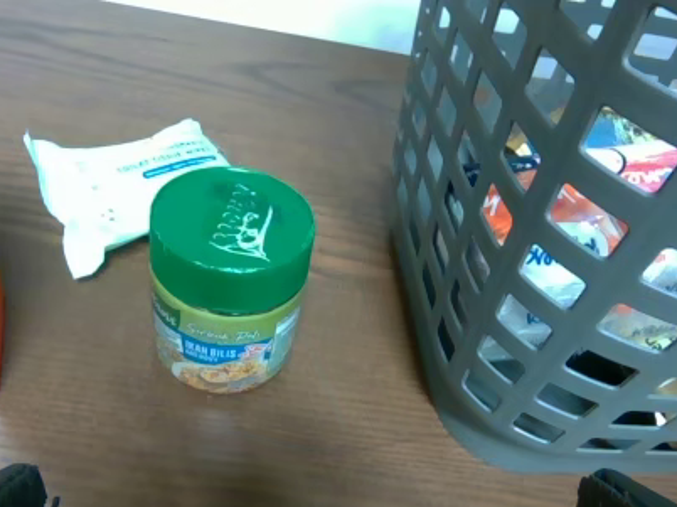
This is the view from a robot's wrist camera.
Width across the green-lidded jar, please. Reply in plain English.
Looks like 6.0 cm.
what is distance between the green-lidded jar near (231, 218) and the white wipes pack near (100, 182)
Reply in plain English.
Somewhere around 11.3 cm.
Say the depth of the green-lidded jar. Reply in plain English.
It's 21.5 cm away.
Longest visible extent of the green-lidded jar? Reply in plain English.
Maybe 9.9 cm.
